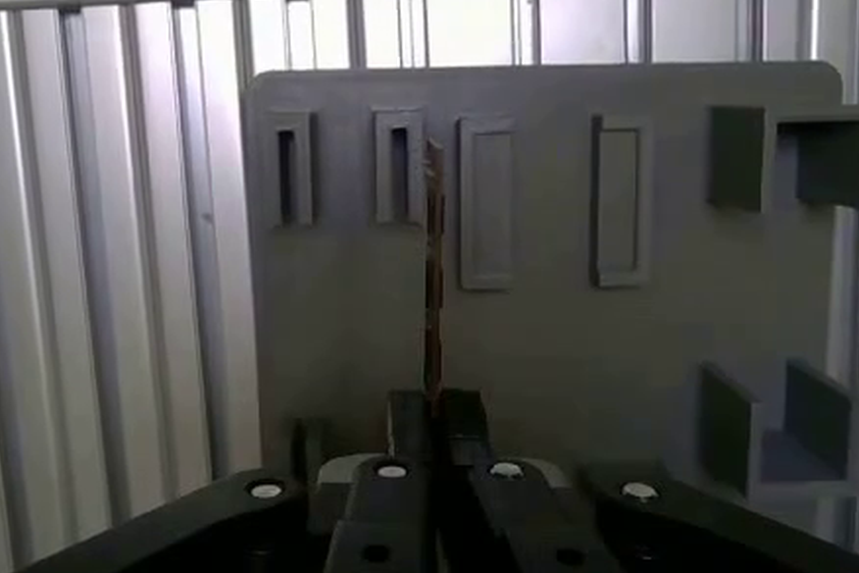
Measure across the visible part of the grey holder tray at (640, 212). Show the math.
Physical size ≈ 20.4 cm
Edges: (255, 287), (828, 281)
Size in the image = √((828 − 255)² + (287 − 281)²) = 573 px
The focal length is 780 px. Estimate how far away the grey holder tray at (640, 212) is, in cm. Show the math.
Depth = focal length × physical size / size in the image = 780 × 20.4 / 573 = 27.8 cm
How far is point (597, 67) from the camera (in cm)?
26.4
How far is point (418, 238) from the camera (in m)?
0.271
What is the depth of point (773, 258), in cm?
27.4
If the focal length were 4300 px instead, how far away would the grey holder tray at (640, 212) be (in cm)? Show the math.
Depth = focal length × physical size / size in the image = 4300 × 20.4 / 573 = 153.1 cm
